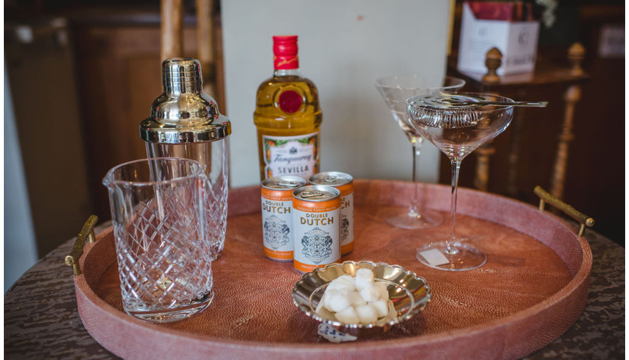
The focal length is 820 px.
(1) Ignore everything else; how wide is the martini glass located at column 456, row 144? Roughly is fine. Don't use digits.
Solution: Ten centimetres
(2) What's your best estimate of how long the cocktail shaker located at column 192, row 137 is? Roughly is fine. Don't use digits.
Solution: Twenty-one centimetres
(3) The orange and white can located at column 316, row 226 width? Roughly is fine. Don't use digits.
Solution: Five centimetres
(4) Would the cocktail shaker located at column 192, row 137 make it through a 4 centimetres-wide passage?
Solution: No
